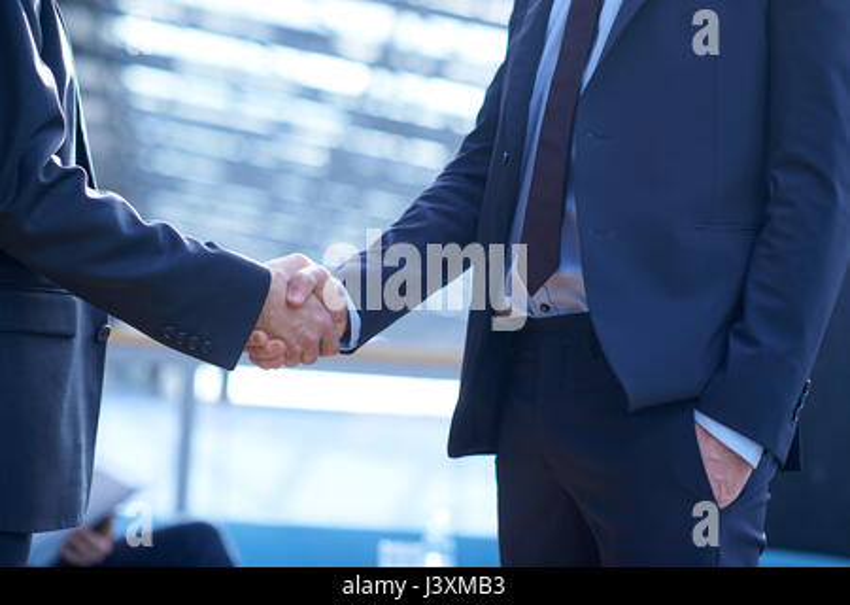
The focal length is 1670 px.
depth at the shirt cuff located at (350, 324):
1.89 m
